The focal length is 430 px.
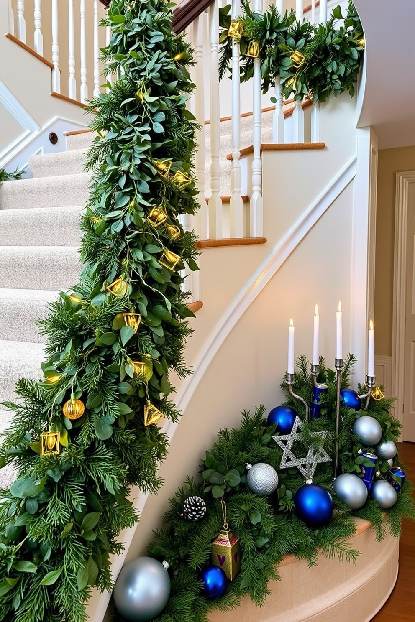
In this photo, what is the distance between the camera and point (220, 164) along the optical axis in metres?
1.87

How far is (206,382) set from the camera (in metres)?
1.45

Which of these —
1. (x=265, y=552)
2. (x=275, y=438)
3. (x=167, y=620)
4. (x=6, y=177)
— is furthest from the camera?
(x=6, y=177)

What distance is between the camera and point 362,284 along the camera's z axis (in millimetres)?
1969

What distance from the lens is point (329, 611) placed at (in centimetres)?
139

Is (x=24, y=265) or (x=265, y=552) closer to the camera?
(x=265, y=552)

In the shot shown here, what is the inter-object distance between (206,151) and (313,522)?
162 centimetres

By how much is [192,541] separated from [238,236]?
1010mm

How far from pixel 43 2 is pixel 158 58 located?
8.91 feet

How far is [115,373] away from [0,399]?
0.61 meters

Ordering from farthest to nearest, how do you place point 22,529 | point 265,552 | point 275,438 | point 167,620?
point 275,438 → point 265,552 → point 167,620 → point 22,529

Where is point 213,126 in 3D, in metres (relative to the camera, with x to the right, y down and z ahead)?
(0.02, -0.63, 1.45)

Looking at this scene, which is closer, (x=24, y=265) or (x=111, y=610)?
(x=111, y=610)

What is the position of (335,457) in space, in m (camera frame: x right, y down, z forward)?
(0.48, 0.55, 1.61)

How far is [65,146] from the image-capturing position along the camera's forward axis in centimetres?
277

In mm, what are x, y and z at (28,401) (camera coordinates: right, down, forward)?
(-353, 178, 843)

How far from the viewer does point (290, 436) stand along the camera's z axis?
5.06 ft

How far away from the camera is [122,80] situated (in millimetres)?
968

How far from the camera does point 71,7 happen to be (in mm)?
2672

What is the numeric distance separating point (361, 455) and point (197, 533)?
71cm

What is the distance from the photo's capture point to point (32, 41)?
2.87 meters

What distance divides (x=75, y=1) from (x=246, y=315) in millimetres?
2884

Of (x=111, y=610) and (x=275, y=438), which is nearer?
(x=111, y=610)
